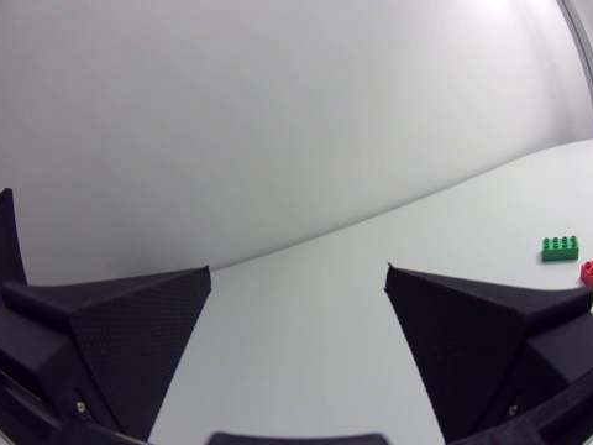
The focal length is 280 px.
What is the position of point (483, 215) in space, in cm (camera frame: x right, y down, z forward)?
(39.6, -0.7, 50.0)

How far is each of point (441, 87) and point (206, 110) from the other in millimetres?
698

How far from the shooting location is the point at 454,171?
0.761m

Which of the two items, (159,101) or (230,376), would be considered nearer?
(230,376)

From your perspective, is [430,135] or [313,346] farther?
[430,135]

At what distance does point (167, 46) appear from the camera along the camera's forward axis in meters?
0.651

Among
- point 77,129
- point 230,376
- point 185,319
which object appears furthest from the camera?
point 77,129

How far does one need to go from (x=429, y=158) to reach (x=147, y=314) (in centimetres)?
83.7

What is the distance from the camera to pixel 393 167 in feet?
2.489

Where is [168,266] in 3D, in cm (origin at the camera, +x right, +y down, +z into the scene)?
(-41.3, 14.7, 83.8)

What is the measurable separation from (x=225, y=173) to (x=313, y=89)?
33.7 centimetres

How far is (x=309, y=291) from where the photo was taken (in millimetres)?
521

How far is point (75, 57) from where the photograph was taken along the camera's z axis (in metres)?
0.630

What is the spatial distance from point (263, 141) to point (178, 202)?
310 mm

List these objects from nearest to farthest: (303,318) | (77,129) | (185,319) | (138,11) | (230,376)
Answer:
(185,319)
(230,376)
(303,318)
(138,11)
(77,129)

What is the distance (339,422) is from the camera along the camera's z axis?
0.225m

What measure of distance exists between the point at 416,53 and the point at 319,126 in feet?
1.258

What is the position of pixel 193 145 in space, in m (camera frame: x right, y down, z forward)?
(-0.293, -0.215, 0.737)

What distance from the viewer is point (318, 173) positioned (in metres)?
0.763

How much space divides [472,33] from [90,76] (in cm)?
129.6

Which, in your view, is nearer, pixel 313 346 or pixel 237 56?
pixel 313 346

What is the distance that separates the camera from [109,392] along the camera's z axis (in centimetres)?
4.7

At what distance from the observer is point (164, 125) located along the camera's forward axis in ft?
2.358
